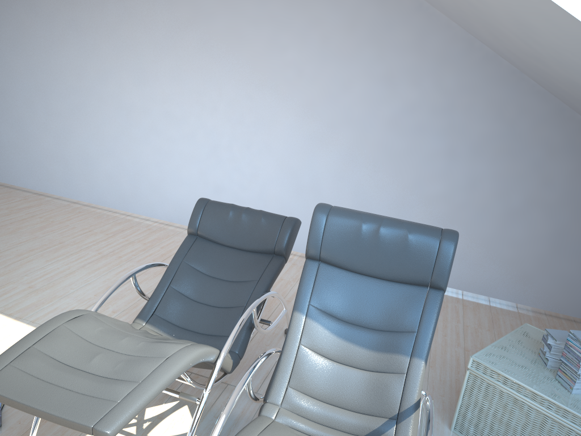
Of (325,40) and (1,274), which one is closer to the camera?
(1,274)

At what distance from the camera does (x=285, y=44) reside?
4.78 meters

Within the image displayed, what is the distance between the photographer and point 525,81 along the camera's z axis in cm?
425

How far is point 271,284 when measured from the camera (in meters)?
3.13

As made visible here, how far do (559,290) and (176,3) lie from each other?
458 cm

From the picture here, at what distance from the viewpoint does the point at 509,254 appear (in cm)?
465

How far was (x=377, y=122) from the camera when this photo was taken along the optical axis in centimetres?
471

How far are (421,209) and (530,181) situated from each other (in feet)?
3.17

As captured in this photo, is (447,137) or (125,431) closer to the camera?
(125,431)

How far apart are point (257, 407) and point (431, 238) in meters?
1.43

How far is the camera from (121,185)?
5.75m

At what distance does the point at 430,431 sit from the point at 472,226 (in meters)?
3.07

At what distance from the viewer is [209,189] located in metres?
5.42

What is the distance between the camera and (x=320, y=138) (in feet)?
16.1

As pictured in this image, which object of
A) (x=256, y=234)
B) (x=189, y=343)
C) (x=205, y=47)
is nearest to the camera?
(x=189, y=343)

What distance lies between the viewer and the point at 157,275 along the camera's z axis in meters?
4.43

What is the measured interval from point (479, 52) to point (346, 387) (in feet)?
10.6

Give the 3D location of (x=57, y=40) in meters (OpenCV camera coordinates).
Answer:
(-2.56, -1.95, 5.52)

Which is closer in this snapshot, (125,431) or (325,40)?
(125,431)

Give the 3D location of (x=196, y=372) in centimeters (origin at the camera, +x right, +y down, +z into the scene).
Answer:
(-60, 98, 319)

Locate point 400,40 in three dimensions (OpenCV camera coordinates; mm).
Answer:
(979, -1578, 4465)

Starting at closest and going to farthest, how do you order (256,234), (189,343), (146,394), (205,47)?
(146,394) < (189,343) < (256,234) < (205,47)

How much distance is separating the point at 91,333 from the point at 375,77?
3.41 m
